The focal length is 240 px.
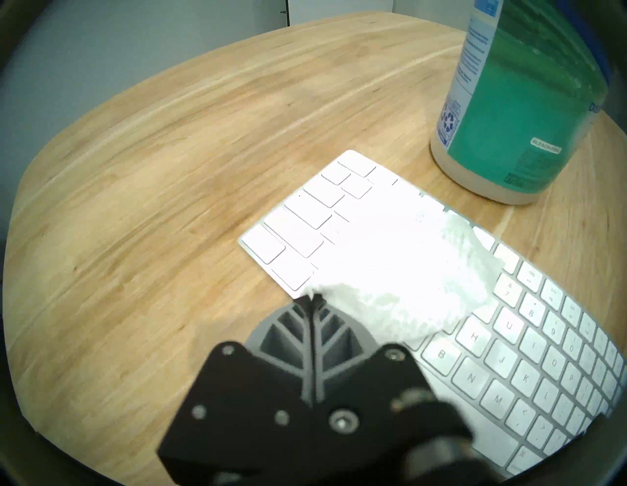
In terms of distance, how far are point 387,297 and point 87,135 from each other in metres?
0.39

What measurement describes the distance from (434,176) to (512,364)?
14.1 cm

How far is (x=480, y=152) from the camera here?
14.7cm

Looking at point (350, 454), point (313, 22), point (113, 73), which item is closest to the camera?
point (350, 454)

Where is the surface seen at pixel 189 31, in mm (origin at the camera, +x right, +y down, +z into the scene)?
(-706, -1203, 1157)

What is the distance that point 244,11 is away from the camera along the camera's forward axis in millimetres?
1273

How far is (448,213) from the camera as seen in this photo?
15.1cm

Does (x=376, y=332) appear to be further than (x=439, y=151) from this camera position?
No

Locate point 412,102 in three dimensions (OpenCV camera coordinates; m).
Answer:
(0.115, -0.151, 0.249)

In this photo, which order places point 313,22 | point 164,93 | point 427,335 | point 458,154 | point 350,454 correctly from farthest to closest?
point 313,22, point 164,93, point 458,154, point 427,335, point 350,454

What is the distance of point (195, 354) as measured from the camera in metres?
0.12

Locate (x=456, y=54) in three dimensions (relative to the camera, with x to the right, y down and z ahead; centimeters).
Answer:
(26.6, -33.1, 36.0)

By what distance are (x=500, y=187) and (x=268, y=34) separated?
0.49 meters

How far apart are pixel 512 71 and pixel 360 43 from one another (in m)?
0.36

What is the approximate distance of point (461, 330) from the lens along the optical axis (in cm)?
11.4

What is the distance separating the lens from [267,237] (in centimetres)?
14.9

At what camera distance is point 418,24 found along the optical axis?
1.587 feet

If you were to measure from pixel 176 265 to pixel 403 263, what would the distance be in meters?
0.14

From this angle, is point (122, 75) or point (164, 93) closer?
point (164, 93)

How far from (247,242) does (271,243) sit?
0.01 meters

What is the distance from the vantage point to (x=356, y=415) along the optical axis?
0.05 meters

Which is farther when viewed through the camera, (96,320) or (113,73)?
(113,73)

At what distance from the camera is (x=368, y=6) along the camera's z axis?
5.246 ft
